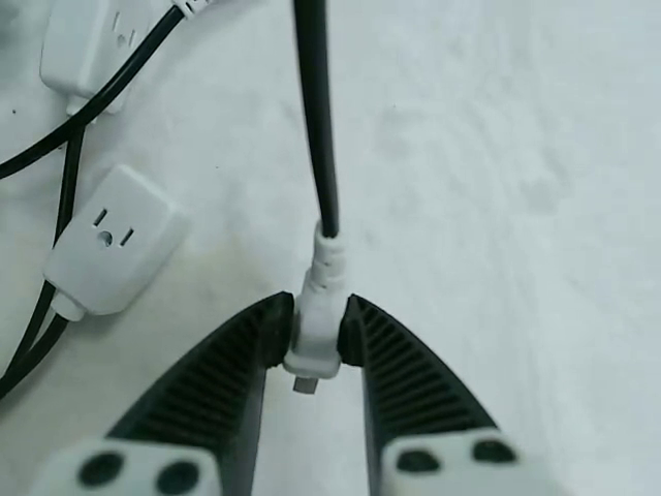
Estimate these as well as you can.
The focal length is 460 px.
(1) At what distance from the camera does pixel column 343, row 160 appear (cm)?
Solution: 18.3 cm.
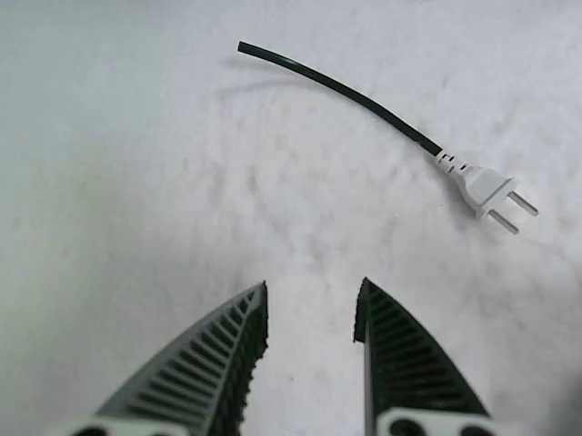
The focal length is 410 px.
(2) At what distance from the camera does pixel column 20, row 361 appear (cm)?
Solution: 21.2 cm.
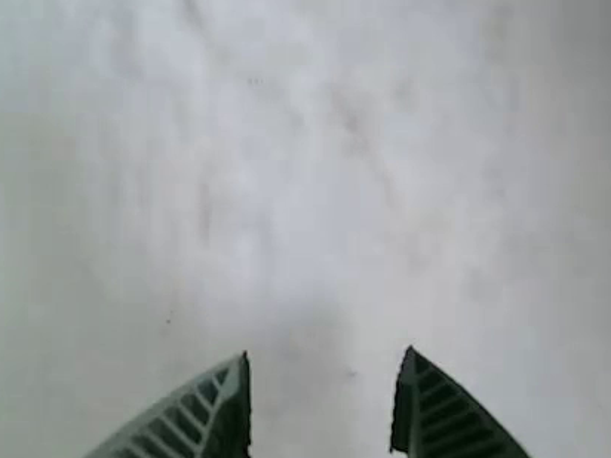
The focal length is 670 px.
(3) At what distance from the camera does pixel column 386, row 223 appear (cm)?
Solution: 15.6 cm.
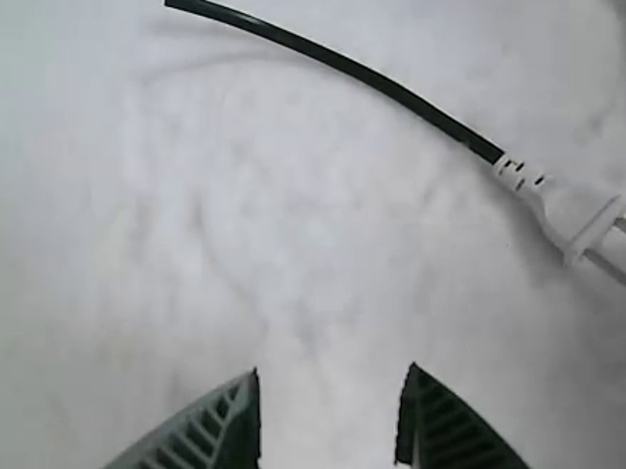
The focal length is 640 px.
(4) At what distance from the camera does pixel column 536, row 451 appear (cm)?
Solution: 17.6 cm.
